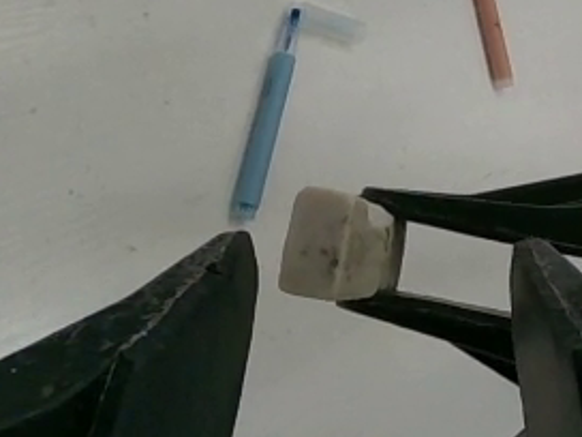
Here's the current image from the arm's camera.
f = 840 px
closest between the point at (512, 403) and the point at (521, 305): The point at (521, 305)
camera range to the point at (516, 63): 20.4 inches
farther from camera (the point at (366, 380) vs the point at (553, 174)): The point at (553, 174)
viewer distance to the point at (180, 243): 14.8 inches
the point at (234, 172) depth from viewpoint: 15.4 inches
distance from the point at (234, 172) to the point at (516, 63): 8.9 inches
